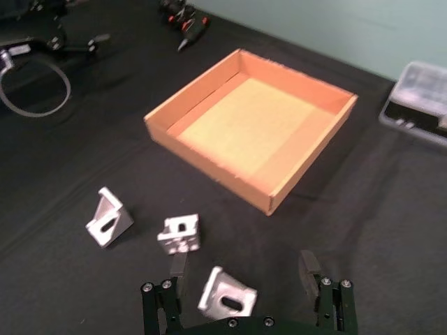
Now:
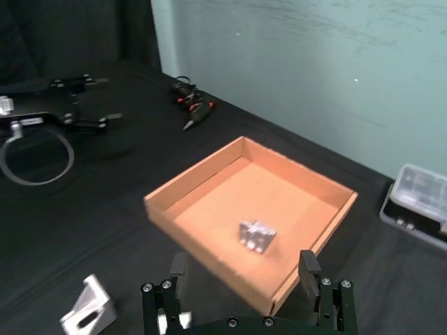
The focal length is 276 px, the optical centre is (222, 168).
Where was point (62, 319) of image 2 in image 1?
[87, 226]
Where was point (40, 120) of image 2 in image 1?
[28, 48]
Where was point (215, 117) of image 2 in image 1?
[210, 34]
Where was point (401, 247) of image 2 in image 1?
[399, 146]
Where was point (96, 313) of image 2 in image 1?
[114, 220]
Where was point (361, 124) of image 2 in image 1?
[370, 29]
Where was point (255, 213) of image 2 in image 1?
[254, 125]
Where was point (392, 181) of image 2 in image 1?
[395, 82]
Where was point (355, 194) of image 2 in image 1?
[354, 96]
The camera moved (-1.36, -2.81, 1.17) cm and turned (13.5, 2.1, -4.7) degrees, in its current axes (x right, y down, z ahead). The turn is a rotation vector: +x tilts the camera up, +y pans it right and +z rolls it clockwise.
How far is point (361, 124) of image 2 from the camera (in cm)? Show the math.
Same point in image 1: (370, 29)
Lens distortion: small
Without the rotation = (370, 29) rotated by (-13.5, -2.1, 4.7) degrees = (354, 115)
Disparity in y = 115 − 124 = -9 px, too small to triangulate
Estimated depth ≈ 72.4 cm
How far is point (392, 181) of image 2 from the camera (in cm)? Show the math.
Same point in image 1: (395, 82)
Lens distortion: small
Without the rotation = (395, 82) rotated by (-13.5, -2.1, 4.7) degrees = (379, 164)
Disparity in y = 164 − 181 = -17 px
Pixels from centre = 164 − 168 = -4 px
Depth = (focal length × move down − pixels from centre × move ahead) ÷ disparity = (276 × (-2.81) − (-4) × 1.17) ÷ (-17) = (-775.56 − (-4.68)) ÷ (-17) = -770.88 ÷ (-17) = 45.3 cm
